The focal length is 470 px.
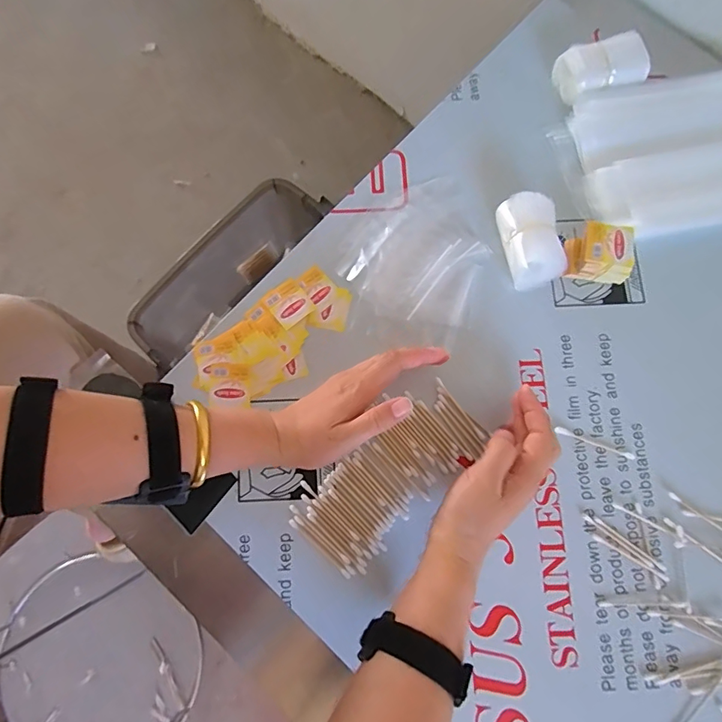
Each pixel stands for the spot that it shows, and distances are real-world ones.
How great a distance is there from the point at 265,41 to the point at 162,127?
0.964ft

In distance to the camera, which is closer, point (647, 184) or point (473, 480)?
point (473, 480)

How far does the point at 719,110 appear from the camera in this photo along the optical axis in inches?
18.64

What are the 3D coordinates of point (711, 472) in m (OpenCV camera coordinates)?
(0.322, 0.103, 0.434)

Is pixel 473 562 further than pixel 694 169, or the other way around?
pixel 694 169

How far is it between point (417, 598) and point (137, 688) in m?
0.74

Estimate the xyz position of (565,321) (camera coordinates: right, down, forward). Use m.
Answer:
(0.199, -0.039, 0.460)

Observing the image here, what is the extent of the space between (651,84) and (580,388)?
1.045 ft

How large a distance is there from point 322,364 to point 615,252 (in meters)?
0.29

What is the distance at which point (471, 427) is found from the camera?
0.44m

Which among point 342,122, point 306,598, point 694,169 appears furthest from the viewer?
point 342,122

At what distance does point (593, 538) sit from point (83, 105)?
3.906 ft

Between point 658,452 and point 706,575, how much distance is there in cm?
10.9

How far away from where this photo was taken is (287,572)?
422 mm

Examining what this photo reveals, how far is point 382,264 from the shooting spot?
1.534ft

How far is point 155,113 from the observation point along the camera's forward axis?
3.286 ft

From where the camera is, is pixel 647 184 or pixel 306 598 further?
pixel 647 184

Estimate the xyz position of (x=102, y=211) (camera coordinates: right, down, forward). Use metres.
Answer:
(-0.533, -0.309, 0.976)

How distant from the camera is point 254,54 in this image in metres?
1.02

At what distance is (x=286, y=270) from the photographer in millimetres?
475

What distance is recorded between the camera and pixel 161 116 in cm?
99.8

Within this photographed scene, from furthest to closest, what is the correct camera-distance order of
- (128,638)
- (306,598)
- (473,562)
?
(128,638), (306,598), (473,562)

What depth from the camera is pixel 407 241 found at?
0.47 meters
